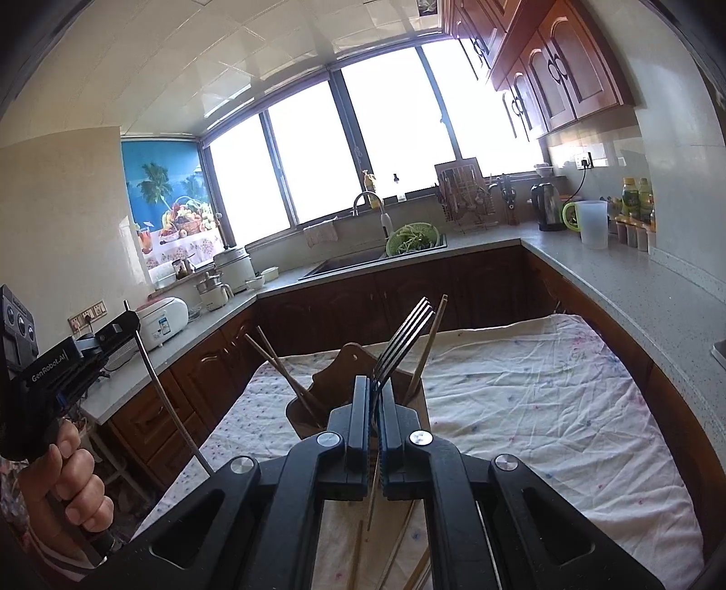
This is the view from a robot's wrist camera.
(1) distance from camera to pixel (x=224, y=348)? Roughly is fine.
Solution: about 1.3 meters
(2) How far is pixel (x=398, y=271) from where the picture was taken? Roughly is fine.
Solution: about 1.3 meters
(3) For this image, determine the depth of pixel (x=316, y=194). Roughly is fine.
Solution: about 2.0 meters
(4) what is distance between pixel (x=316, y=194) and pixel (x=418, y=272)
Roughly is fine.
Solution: about 1.2 meters
